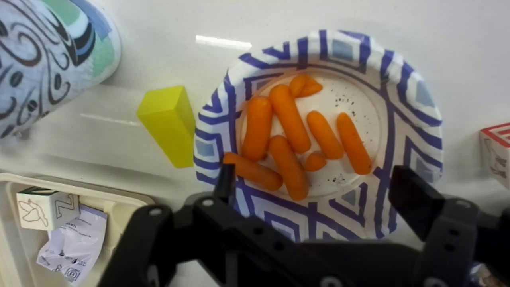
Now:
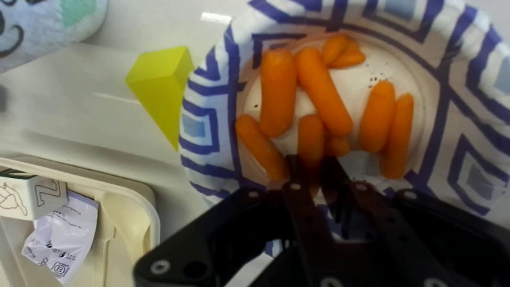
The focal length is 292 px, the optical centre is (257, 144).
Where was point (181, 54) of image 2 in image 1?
[179, 92]
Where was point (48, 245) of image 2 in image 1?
[61, 254]
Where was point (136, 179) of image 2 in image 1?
[140, 192]
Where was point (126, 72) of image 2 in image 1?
[134, 105]
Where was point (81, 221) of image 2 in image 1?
[91, 230]
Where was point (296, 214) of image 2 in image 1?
on the gripper
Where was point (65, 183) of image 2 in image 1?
[78, 198]
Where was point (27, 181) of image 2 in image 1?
[49, 197]
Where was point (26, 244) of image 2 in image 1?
[40, 254]
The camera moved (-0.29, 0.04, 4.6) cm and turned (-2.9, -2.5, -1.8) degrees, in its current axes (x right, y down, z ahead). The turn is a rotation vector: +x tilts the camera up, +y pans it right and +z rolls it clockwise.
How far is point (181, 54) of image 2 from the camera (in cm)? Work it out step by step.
Match in image 1: (179, 92)
Lens distortion: small
Corrected for the turn = (179, 92) rotated by (2.9, 2.5, 1.8) degrees = (194, 75)
Shift in y = 75 - 54 = 21 px
Pixels from centre = 75 - 144 = -69 px
Depth = (focal length · move down - pixels from centre · move ahead) / shift = (292 · 0.04 - (-69) · 4.6) / 21 = (11.68 - (-317.4)) / 21 = 329.08 / 21 = 15.7 cm
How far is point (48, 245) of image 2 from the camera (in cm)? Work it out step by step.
Match in image 1: (61, 254)
Lens distortion: small
Corrected for the turn = (61, 254) rotated by (2.9, 2.5, 1.8) degrees = (79, 229)
Shift in x = 79 - 48 = 31 px
Pixels from centre = 79 - 257 = -178 px
Depth = (focal length · move right - pixels from centre · move ahead) / shift = (292 · (-0.29) - (-178) · 4.6) / 31 = (-84.68 - (-818.8)) / 31 = 734.12 / 31 = 23.7 cm
